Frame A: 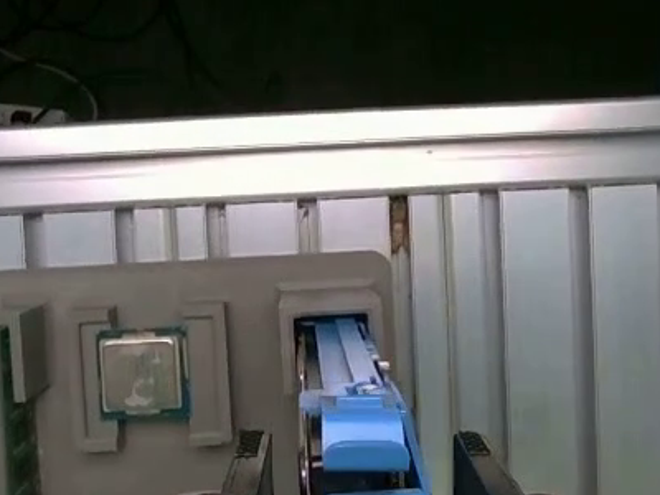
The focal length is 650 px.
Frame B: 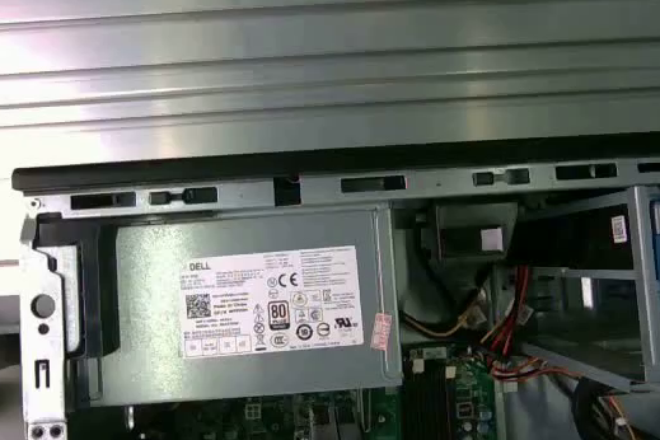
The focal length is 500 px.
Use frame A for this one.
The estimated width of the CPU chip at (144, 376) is 3.6 centimetres.
